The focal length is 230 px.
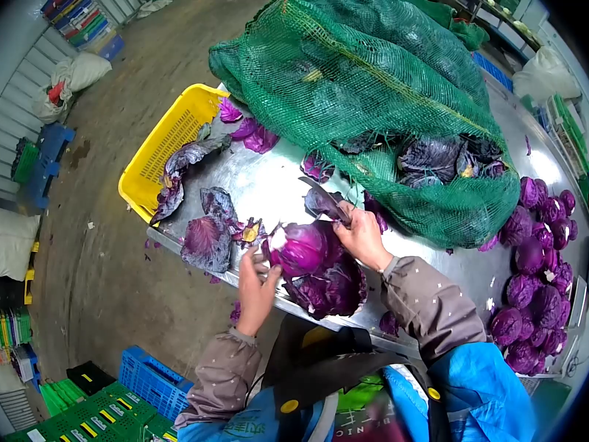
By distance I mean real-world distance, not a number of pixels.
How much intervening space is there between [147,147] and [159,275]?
2.784 feet

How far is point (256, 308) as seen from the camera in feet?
1.107

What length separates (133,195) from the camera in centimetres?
77.4

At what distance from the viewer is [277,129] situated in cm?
41.5

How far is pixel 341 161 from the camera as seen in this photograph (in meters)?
0.410

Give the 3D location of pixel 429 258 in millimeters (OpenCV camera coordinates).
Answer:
(326, 86, 467)

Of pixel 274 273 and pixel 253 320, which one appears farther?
pixel 274 273

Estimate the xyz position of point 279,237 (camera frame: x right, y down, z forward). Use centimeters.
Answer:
(-2.5, 2.7, 38.1)

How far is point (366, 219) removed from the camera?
33.4cm

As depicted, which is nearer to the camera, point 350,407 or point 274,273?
point 350,407

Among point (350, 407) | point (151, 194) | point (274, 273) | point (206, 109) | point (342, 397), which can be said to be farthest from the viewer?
point (206, 109)

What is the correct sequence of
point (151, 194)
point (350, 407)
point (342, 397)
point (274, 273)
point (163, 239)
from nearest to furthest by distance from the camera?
1. point (350, 407)
2. point (342, 397)
3. point (274, 273)
4. point (163, 239)
5. point (151, 194)

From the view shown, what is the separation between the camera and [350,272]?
43.0cm

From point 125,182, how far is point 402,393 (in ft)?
3.537

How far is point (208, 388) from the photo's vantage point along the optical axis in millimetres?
254

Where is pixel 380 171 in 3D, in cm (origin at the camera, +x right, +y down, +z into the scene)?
(20.4, -11.6, 49.7)

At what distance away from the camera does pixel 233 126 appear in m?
0.527

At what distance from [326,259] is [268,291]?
0.400 feet

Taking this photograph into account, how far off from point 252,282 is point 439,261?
0.438 m

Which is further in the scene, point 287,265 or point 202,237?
point 202,237

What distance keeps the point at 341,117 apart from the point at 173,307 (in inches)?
54.94

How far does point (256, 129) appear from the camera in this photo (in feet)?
1.654

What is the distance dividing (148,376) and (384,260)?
1.604 m
